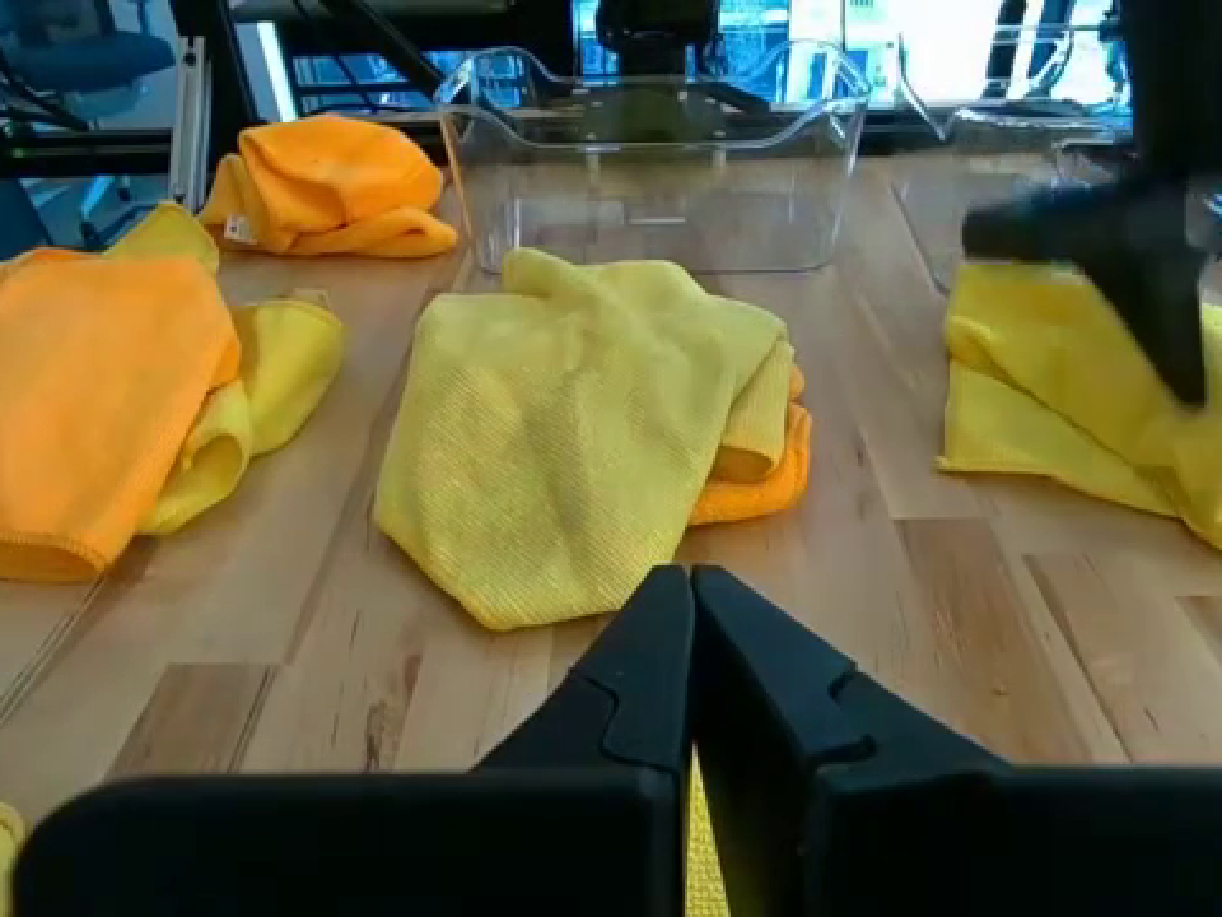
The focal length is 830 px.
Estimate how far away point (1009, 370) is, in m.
0.394
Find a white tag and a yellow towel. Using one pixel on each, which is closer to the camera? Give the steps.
White tag: pixel (238, 227), depth: about 56.9 cm
Yellow towel: pixel (584, 370), depth: about 33.1 cm
Compare the depths: 33.1 < 56.9
Closer: yellow towel
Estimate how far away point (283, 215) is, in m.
0.546
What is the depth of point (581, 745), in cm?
6.1
